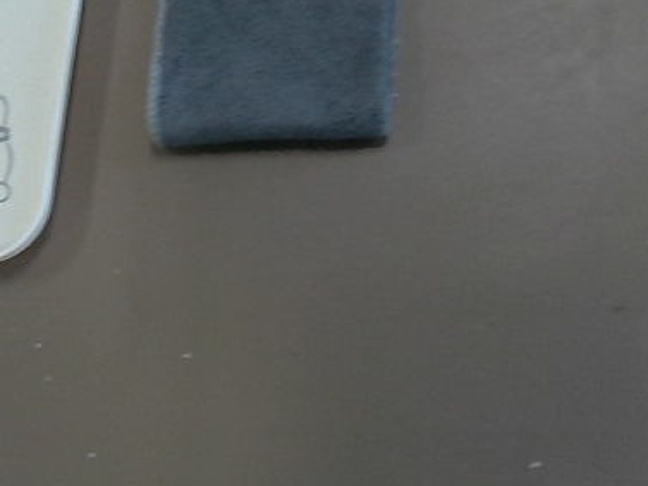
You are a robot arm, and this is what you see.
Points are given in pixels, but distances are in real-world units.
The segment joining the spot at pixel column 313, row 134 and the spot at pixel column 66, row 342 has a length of 16.0 cm.
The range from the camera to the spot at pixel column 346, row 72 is 39.6 cm.
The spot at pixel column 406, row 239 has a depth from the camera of 37.6 cm.
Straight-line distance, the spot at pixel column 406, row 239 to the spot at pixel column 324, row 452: 10.6 cm.
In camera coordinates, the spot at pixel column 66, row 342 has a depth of 39.1 cm.
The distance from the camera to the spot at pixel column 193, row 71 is 41.2 cm.
